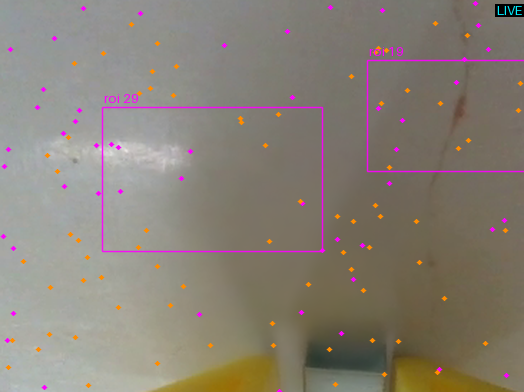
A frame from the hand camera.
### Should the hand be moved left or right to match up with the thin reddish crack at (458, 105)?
Pretty sure it's right.

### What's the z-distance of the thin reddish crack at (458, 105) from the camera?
Roughly 68 mm from the viewpoint.

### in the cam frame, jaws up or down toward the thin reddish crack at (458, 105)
It has to go up to point at the thin reddish crack at (458, 105).

